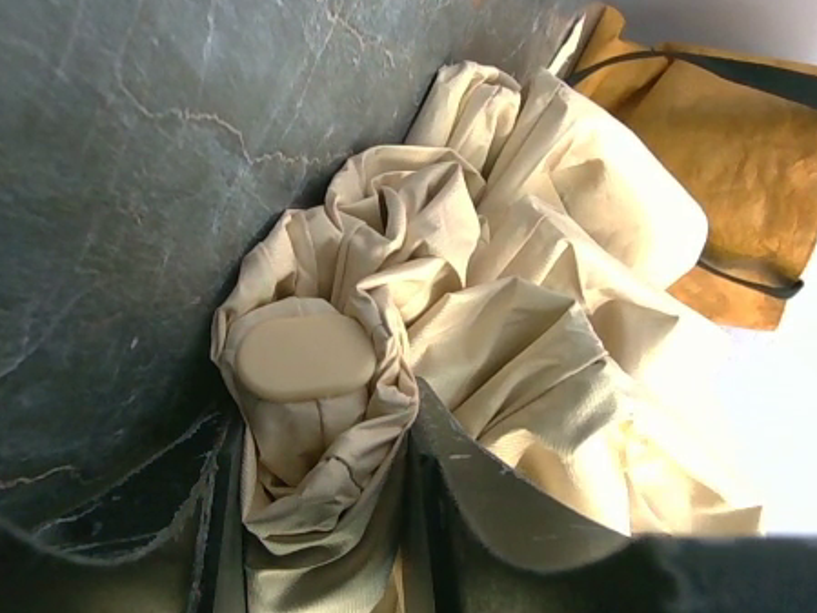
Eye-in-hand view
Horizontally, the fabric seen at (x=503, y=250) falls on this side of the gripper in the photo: right
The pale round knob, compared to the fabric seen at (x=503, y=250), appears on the left side in the image.
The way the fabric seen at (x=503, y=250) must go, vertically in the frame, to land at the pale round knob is down.
